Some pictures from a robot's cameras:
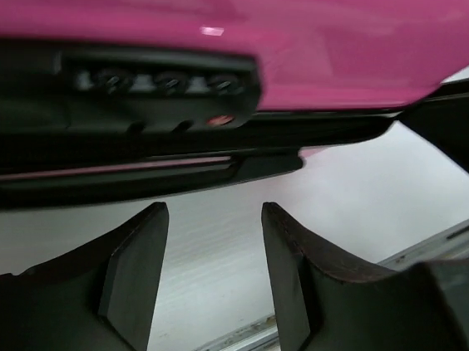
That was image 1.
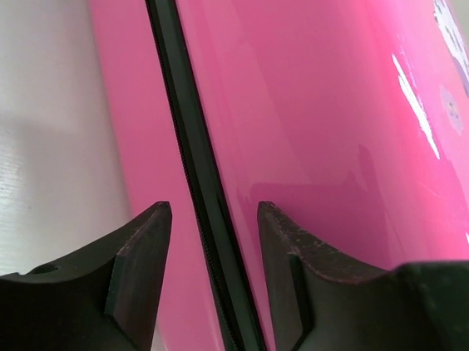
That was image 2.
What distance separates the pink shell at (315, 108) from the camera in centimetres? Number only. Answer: 13.5
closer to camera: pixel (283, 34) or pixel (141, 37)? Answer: pixel (283, 34)
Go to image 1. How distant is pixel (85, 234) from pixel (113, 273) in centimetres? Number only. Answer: 17.3
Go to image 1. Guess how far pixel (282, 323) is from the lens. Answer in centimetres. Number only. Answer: 10.3
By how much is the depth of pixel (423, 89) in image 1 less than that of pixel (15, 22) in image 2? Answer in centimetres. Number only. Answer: 5.2
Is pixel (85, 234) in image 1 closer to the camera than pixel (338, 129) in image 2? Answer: No
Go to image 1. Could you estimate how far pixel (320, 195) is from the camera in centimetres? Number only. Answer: 33.9
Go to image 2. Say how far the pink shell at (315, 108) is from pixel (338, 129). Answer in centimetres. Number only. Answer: 1.4
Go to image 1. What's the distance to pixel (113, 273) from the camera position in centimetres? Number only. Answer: 8.1
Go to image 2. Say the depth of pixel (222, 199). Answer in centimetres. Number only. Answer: 16.4
